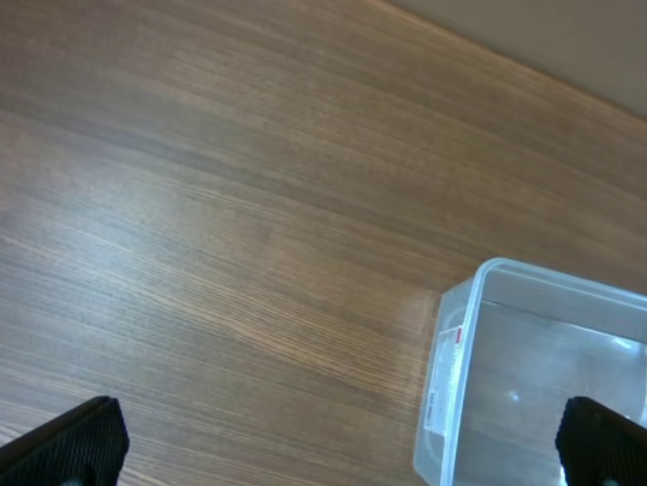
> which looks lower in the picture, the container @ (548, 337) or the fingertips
the fingertips
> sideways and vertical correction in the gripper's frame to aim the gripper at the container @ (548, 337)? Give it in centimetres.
19.2 to the right, 19.0 down
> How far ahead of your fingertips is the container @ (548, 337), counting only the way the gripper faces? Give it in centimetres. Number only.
29.0
